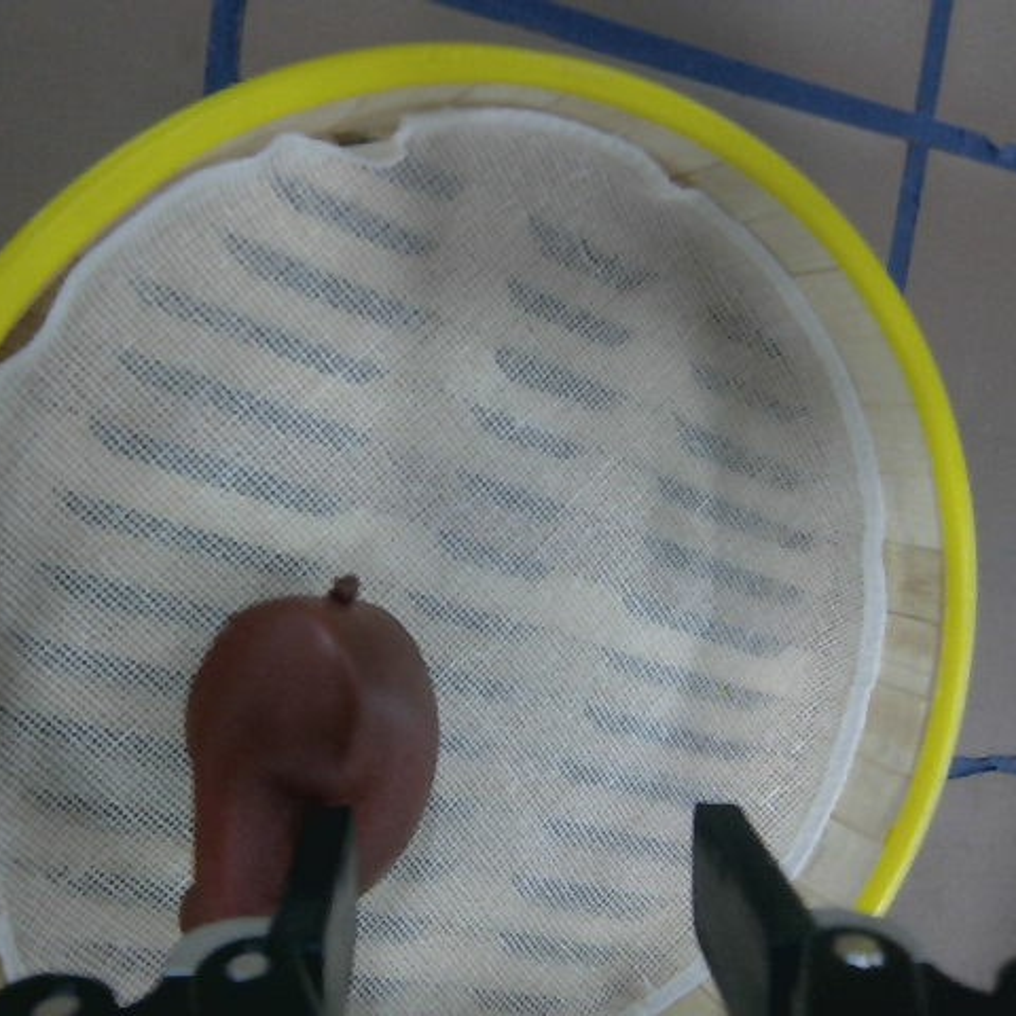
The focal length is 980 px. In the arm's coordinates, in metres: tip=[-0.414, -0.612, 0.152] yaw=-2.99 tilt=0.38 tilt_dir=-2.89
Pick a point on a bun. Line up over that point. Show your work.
Bun: pixel (305, 744)
Spot straight below the gripper: (443, 792)
Offset right in the image ≈ -0.031 m
Offset up in the image ≈ 0.019 m
Image right, in the arm's axes = (cos(yaw), sin(yaw)) = (cos(-2.99), sin(-2.99)) = (-0.989, -0.151)
Image up, in the arm's axes = (-sin(yaw), cos(yaw)) = (0.151, -0.989)
Move = offset right * image right + offset up * image up = -0.031 * (-0.989, -0.151) + 0.019 * (0.151, -0.989) = (0.034, -0.014) m
Goal = tip + move = (-0.414, -0.612) + (0.034, -0.014) = (-0.380, -0.626) m
Length of the move = sqrt(0.034^2 + (-0.014)^2) = 0.037 m
Lined up to begin with (within 0.02 m)? 0.037 >= 0.02, so no
